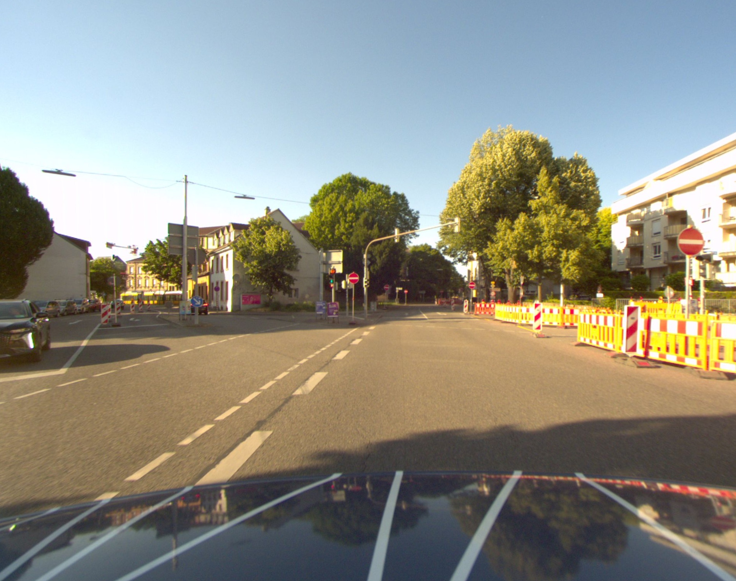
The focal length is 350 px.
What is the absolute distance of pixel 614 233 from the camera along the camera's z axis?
44758 millimetres

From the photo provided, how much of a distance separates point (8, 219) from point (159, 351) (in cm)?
4356

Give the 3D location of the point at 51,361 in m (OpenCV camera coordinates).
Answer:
(-8.64, 1.98, 10.52)

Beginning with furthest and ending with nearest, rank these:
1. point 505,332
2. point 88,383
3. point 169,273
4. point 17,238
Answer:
point 169,273
point 17,238
point 505,332
point 88,383

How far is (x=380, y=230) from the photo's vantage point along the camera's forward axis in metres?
47.1

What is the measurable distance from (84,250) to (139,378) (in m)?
56.0

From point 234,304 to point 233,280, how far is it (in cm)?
257

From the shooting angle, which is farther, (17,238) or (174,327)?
(17,238)

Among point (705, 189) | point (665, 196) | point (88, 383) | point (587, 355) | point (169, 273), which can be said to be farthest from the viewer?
point (169, 273)

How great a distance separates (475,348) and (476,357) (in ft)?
5.59

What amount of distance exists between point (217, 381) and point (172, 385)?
0.77 meters

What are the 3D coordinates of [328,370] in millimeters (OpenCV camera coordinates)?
(-830, 1773, 7865)

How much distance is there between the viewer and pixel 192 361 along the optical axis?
9.59 metres

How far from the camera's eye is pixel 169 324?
22.2m

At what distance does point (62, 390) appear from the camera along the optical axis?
722cm

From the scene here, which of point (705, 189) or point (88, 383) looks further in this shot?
point (705, 189)

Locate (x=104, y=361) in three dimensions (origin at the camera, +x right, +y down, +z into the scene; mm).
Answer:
(-7158, 1945, 10335)

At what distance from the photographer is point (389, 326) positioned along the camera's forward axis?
65.3 ft

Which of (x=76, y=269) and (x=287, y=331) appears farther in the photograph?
(x=76, y=269)

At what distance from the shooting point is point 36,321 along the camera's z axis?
10.3 m

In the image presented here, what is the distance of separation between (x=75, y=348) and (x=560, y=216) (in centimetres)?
2789

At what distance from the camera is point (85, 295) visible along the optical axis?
52.1 metres

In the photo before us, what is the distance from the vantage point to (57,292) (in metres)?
50.5
